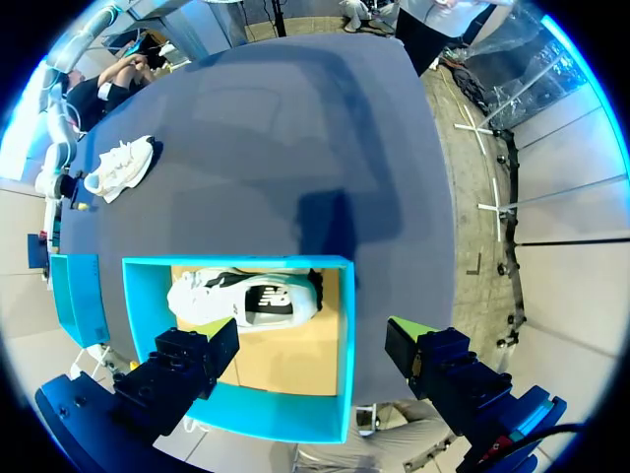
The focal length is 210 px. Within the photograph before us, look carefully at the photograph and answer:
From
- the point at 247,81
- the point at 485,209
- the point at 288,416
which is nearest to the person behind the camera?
the point at 288,416

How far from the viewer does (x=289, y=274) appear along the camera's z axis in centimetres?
30.2

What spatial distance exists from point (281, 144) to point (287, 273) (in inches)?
9.83

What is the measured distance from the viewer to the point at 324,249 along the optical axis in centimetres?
36.3

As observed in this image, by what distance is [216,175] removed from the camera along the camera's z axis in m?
0.38

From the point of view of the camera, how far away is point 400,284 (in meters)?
0.35

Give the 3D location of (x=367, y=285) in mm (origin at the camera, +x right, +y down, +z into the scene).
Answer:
(97, 79, 357)

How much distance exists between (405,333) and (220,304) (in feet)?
0.85

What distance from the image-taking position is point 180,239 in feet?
1.26

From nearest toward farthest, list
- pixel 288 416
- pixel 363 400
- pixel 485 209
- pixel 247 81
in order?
pixel 288 416 < pixel 363 400 < pixel 247 81 < pixel 485 209

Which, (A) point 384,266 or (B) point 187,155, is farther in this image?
(B) point 187,155

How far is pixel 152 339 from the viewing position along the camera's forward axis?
0.928 ft

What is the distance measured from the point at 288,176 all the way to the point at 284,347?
320 mm

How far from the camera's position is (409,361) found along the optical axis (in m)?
0.08

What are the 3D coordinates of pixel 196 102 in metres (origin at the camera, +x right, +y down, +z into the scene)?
(-0.311, -0.367, 0.399)

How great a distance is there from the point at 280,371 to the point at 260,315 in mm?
152

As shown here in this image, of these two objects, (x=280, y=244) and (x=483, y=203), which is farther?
(x=483, y=203)

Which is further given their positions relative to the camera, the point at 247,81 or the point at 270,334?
the point at 247,81

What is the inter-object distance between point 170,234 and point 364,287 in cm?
42.1

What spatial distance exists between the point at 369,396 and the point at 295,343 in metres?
0.21

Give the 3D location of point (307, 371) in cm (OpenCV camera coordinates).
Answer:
(-1.1, 25.3, 35.0)

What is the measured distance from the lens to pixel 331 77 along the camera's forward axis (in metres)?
0.38

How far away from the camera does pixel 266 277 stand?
0.28 m
